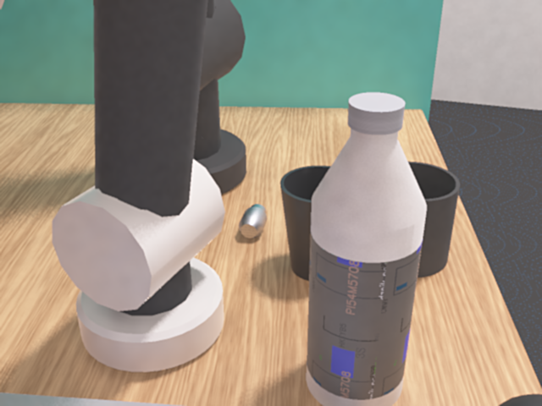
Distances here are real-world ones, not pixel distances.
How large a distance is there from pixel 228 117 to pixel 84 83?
22.0 cm

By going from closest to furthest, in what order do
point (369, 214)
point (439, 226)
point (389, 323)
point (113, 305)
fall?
point (369, 214) < point (389, 323) < point (113, 305) < point (439, 226)

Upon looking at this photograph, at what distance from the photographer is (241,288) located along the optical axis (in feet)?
1.730

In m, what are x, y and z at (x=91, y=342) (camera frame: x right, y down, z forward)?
(-0.127, 0.099, 0.442)

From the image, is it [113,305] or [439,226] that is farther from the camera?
[439,226]

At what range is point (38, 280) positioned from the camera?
538 mm

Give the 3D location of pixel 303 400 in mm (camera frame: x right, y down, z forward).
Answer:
(22, 133, 419)

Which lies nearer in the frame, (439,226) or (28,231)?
(439,226)

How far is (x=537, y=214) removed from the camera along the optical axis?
2.092 m

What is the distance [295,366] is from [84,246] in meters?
0.170

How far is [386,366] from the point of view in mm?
390

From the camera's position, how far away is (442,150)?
8.334 ft

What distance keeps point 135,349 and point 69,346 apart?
0.229 ft

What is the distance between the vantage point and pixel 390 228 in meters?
0.338

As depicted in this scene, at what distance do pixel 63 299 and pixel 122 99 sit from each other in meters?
0.229

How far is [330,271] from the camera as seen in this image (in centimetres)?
36.1

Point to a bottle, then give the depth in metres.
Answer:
[364, 261], 0.347 metres

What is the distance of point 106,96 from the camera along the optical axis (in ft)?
1.182

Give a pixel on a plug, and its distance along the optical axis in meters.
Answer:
[253, 221], 0.582 meters
